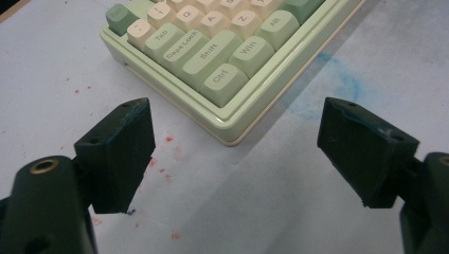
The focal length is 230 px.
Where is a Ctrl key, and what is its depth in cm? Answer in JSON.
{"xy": [227, 80], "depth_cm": 12.0}
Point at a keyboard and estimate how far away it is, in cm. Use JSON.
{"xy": [220, 53], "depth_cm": 13.1}
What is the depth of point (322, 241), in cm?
10.1
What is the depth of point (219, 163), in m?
0.132
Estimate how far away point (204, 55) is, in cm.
13.2
